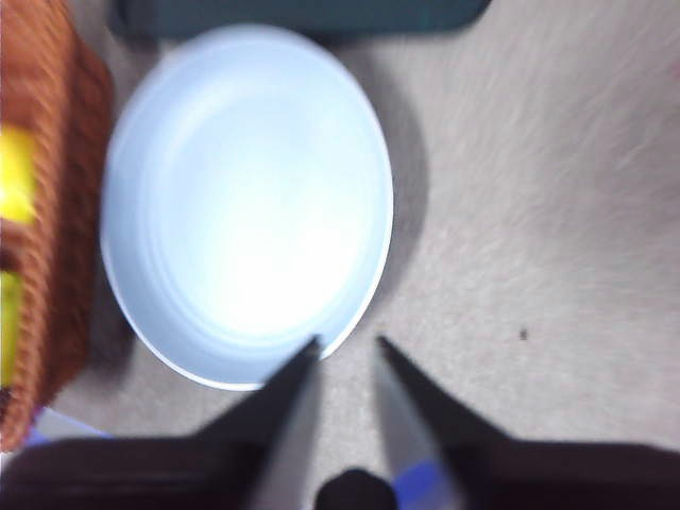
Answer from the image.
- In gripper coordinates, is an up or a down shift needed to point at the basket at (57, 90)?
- Move up.
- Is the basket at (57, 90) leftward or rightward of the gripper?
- Left!
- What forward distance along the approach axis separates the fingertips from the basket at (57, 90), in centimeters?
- Estimated 19.9 centimeters.
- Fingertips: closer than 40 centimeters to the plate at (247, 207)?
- Yes
